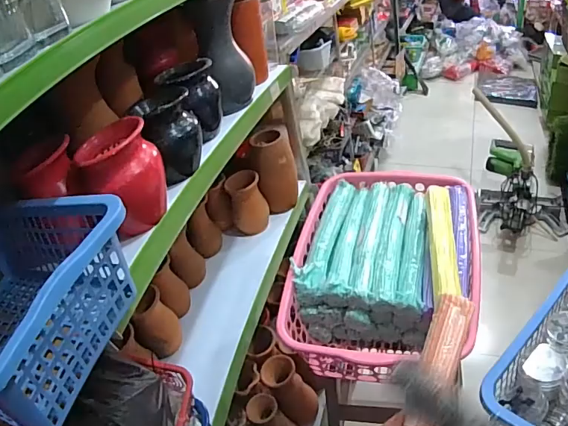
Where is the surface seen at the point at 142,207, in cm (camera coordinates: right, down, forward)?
(-23.3, -1.6, 72.4)

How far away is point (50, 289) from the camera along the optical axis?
1.418 feet

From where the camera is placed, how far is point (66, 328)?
1.557 ft

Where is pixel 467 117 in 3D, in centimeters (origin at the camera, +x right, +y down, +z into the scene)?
(118.5, -67.2, 285.6)

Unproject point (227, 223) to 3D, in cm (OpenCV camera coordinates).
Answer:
(-16.4, 2.6, 130.9)

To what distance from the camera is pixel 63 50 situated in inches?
19.50

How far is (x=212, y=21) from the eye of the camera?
0.939 metres

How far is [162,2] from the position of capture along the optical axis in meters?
0.647

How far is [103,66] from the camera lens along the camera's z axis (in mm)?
764

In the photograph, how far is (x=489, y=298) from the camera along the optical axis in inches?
68.78

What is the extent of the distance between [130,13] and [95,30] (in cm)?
7.6

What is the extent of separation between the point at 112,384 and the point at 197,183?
0.375m

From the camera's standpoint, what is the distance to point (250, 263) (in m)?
1.234

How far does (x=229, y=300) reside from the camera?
3.736 feet

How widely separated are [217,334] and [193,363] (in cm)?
9.3
